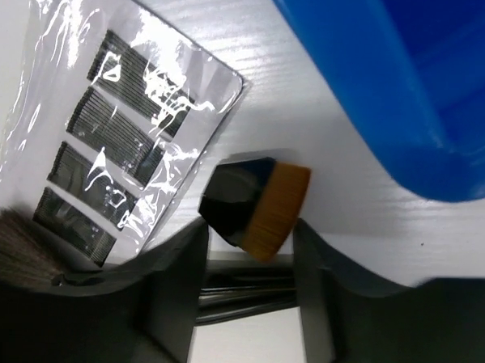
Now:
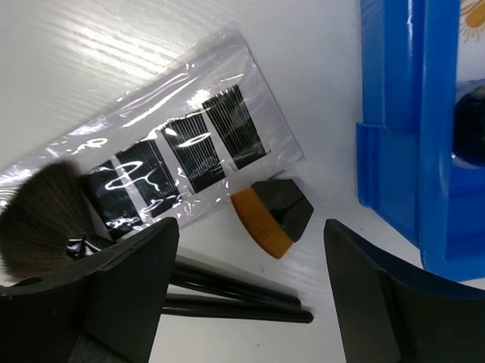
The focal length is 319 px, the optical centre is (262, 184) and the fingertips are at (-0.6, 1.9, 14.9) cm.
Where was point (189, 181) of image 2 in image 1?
[132, 176]
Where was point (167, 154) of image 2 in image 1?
[92, 155]
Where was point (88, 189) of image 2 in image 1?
[46, 224]
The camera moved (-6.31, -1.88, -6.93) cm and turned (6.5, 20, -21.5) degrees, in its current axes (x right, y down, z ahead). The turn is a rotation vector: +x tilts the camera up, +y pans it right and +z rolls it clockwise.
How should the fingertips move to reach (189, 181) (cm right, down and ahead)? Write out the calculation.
In image 1: (132, 176)
Lens distortion: small
Without the rotation = (132, 176) rotated by (-6.5, -20, 21.5) degrees = (-14, 132)
Shift in x = -14 - 189 = -203 px
Pixels from centre = -14 - 262 = -276 px
Depth = (focal length * move right - pixels from centre * move ahead) / shift = (319 * (-6.31) - (-276) * (-6.93)) / (-203) = (-2012.89 - 1912.68) / (-203) = -3925.57 / (-203) = 19.3 cm
Right of the camera = (x - centre x) * depth / focal length = (189 - 262) * 19.3 / 319 = -4.4 cm
Down from the camera = (y - centre y) * depth / focal length = (181 - 184) * 19.3 / 319 = -0.2 cm
Offset = (right, down, depth) - fingertips = (-4.4, -0.2, 19.3) - (-0.6, 1.9, 14.9) = (-3.8, -2.1, 4.4) cm
Between the fingers? no
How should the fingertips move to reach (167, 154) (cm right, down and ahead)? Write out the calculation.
In image 1: (92, 155)
Lens distortion: small
Without the rotation = (92, 155) rotated by (-6.5, -20, 21.5) degrees = (-59, 86)
Shift in x = -59 - 167 = -226 px
Pixels from centre = -59 - 262 = -321 px
Depth = (focal length * move right - pixels from centre * move ahead) / shift = (319 * (-6.31) - (-321) * (-6.93)) / (-226) = (-2012.89 - 2224.53) / (-226) = -4237.42 / (-226) = 18.7 cm
Right of the camera = (x - centre x) * depth / focal length = (167 - 262) * 18.7 / 319 = -5.6 cm
Down from the camera = (y - centre y) * depth / focal length = (154 - 184) * 18.7 / 319 = -1.8 cm
Offset = (right, down, depth) - fingertips = (-5.6, -1.8, 18.7) - (-0.6, 1.9, 14.9) = (-5.0, -3.7, 3.8) cm
Between the fingers? no
